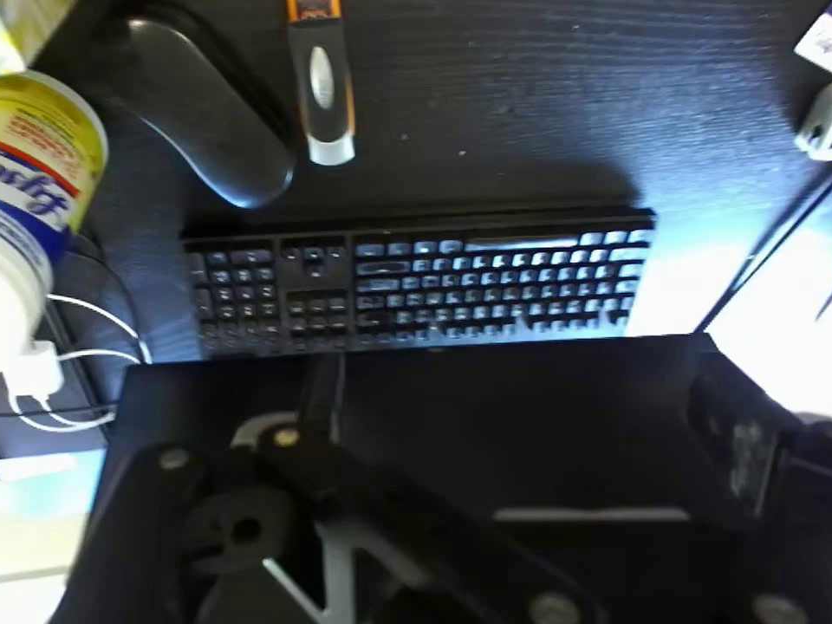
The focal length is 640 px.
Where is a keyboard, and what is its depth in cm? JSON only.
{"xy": [503, 278], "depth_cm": 60.2}
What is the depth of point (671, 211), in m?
0.623
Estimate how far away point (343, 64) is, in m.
0.409
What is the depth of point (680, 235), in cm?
64.6
